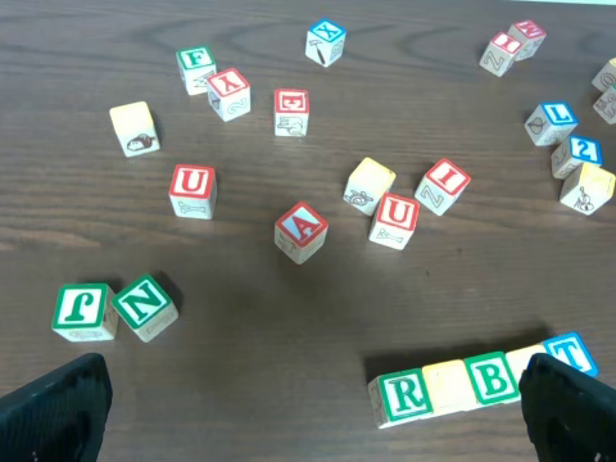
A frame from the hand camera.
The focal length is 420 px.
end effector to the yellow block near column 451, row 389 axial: 4.8 inches
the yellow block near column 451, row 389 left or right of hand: right
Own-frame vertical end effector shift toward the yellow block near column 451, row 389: down
